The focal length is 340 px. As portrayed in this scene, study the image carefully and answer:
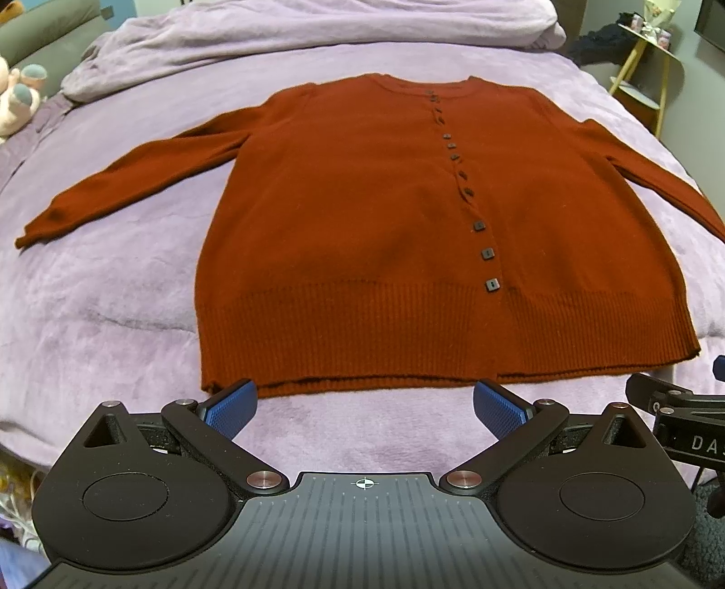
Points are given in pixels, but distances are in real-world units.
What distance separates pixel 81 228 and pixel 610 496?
502mm

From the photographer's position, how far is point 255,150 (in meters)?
0.343

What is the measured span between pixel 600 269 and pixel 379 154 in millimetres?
251

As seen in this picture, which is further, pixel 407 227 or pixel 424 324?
pixel 407 227

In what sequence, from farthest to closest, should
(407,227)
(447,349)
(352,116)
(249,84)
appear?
(249,84) > (352,116) > (407,227) > (447,349)

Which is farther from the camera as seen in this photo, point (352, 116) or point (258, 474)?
point (352, 116)

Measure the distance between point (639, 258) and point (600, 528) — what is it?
347 millimetres

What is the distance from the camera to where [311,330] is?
0.769 feet

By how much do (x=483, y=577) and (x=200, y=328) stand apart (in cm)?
23.9

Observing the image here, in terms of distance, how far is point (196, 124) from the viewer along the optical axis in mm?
429

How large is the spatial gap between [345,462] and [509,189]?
11.27 inches

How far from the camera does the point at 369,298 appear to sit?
24.2cm

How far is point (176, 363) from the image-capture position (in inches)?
9.25

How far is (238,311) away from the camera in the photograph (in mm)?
238

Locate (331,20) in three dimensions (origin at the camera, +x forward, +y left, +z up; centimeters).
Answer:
(61.3, 8.0, 68.1)

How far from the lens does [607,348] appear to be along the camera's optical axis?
23.2 centimetres

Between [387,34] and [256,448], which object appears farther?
[387,34]

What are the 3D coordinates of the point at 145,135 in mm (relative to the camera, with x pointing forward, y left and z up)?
(433, 367, 277)

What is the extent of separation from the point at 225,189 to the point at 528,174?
12.59 inches

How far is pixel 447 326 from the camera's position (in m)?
0.239

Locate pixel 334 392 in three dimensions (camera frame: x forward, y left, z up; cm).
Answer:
(22.7, 2.0, -6.3)

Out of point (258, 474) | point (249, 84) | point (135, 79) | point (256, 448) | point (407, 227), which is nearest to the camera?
point (258, 474)

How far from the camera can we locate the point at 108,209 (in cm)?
31.8
